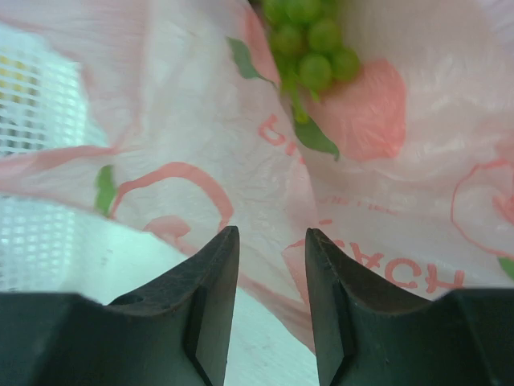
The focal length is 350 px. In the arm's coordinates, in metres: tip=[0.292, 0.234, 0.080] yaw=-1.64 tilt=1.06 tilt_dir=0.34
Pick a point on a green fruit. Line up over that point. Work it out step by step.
Green fruit: pixel (314, 64)
Going straight down, the gripper lands at: (345, 228)
Error right in the picture ≈ -0.004 m
Error up in the picture ≈ 0.092 m
Picture right, in the arm's axes = (cos(yaw), sin(yaw)) = (cos(-1.64), sin(-1.64)) = (-0.069, -0.998)
Picture up, in the arm's axes = (-sin(yaw), cos(yaw)) = (0.998, -0.069)
Move = error right × picture right + error up × picture up = -0.004 × (-0.069, -0.998) + 0.092 × (0.998, -0.069) = (0.092, -0.002) m
Target = tip + move = (0.292, 0.234) + (0.092, -0.002) = (0.384, 0.232) m
Distance to move = √(0.092² + (-0.002)²) = 0.092 m
Lined up before the move (within 0.02 m)? 0.092 ≥ 0.02, so no
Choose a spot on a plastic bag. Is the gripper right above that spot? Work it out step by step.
Plastic bag: pixel (471, 180)
Going straight down, the gripper lands at: (345, 228)
Error right in the picture ≈ 0.068 m
Error up in the picture ≈ 0.026 m
Picture right, in the arm's axes = (cos(yaw), sin(yaw)) = (cos(-1.64), sin(-1.64)) = (-0.069, -0.998)
Picture up, in the arm's axes = (-sin(yaw), cos(yaw)) = (0.998, -0.069)
Move = error right × picture right + error up × picture up = 0.068 × (-0.069, -0.998) + 0.026 × (0.998, -0.069) = (0.021, -0.070) m
Target = tip + move = (0.292, 0.234) + (0.021, -0.070) = (0.313, 0.164) m
Distance to move = √(0.021² + (-0.070)²) = 0.073 m
Lined up (within 0.02 m)? 0.073 ≥ 0.02, so no
